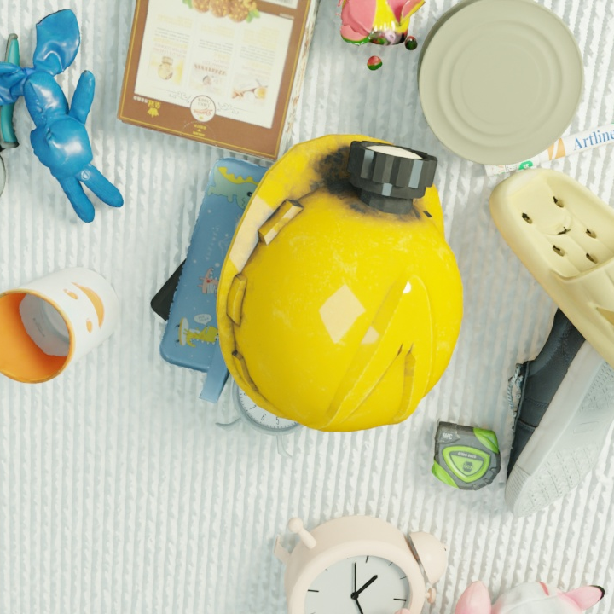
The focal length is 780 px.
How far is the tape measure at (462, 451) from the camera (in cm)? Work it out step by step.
Opposite edges: (433, 456), (500, 456)
Physical size ≈ 6.2 cm
Apparent size = 500 - 433 = 67 px
Depth = focal length × physical size / apparent size = 780 × 6.2 / 67 = 72.2 cm
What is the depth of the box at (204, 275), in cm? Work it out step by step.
Opposite edges: (244, 161), (201, 399)
Physical size ≈ 21.1 cm
Apparent size = √((244 - 201)² + (399 - 161)²) = 242 px
Depth = focal length × physical size / apparent size = 780 × 21.1 / 242 = 68.0 cm
